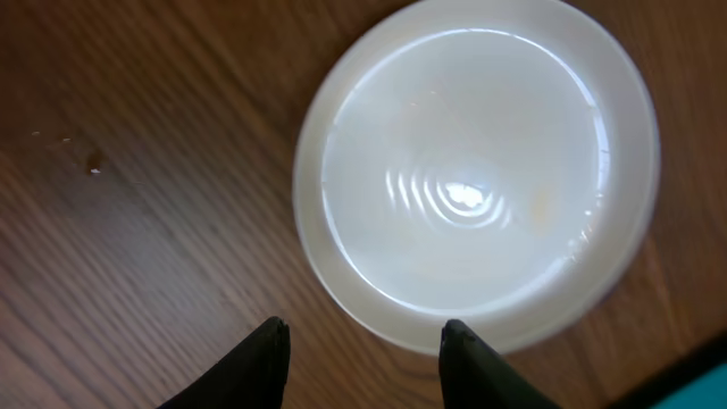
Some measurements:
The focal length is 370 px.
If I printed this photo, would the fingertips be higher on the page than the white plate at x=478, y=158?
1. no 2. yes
1. no
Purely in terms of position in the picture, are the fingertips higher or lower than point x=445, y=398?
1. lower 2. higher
2. higher
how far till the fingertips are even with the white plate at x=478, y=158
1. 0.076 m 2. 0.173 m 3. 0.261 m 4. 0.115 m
4. 0.115 m
